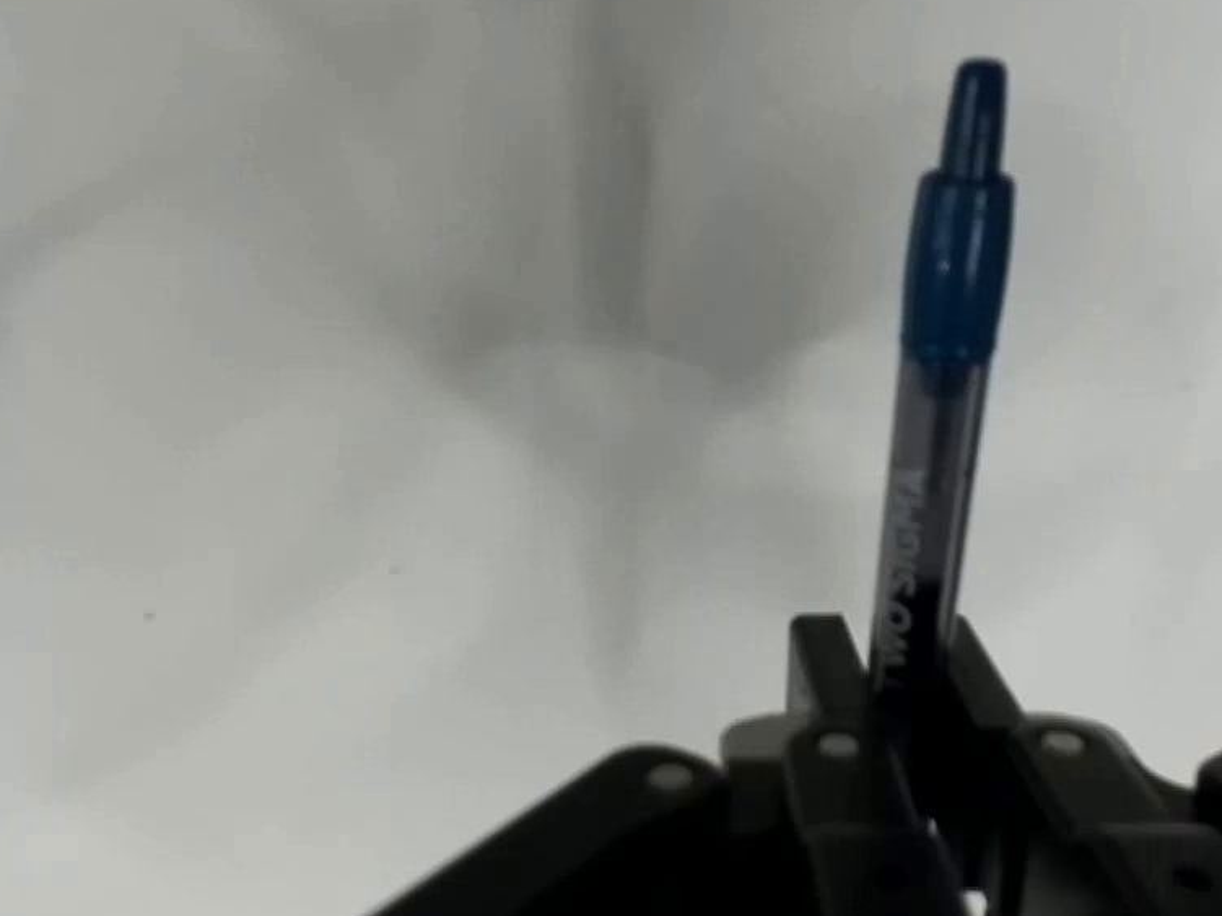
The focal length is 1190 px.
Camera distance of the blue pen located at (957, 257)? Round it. approximately 13 centimetres
